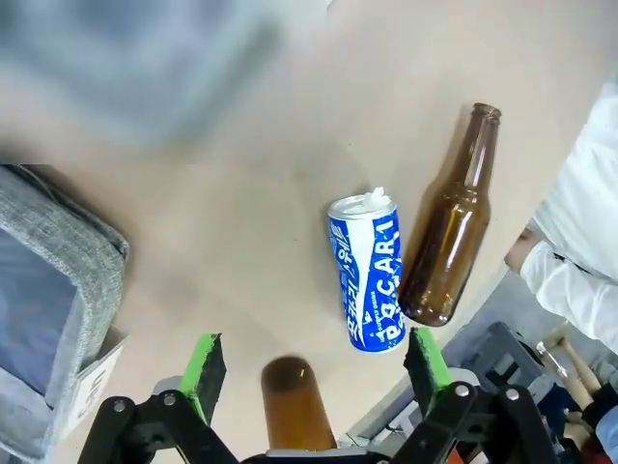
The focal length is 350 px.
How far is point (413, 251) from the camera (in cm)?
31.1
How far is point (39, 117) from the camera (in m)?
0.206
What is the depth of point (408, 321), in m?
0.337
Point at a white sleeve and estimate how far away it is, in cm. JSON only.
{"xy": [572, 294], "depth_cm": 42.0}
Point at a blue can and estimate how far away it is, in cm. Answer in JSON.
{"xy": [363, 224], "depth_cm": 23.8}
